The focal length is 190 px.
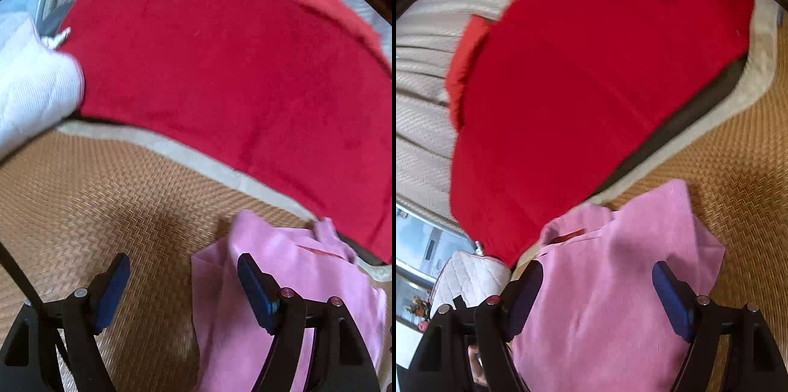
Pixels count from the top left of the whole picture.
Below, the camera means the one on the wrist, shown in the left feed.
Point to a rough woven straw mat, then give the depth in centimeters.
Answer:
(77, 211), 17.9 centimeters

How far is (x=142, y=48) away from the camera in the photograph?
24.6 cm

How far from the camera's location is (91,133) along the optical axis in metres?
0.28

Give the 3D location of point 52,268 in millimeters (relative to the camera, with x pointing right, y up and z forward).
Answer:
(-139, -70, 130)

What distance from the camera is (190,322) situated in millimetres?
146

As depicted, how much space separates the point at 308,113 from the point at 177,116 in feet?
0.80

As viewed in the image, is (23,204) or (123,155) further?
(123,155)

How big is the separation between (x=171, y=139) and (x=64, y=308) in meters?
0.30

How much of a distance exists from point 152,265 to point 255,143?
253 millimetres

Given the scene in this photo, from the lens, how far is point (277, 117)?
11.13 inches

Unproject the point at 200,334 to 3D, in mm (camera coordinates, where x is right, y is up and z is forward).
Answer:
(6, -124, 134)

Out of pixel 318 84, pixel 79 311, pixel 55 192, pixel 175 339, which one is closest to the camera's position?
pixel 79 311

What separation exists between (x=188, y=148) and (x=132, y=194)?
0.14 meters

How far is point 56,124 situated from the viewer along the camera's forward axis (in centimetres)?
26.7

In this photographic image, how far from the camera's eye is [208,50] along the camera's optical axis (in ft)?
0.82

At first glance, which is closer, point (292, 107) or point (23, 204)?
point (23, 204)

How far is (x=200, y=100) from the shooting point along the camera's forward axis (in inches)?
11.11

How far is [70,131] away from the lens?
264 mm

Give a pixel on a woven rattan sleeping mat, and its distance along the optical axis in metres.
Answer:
[99, 196], 0.202 metres
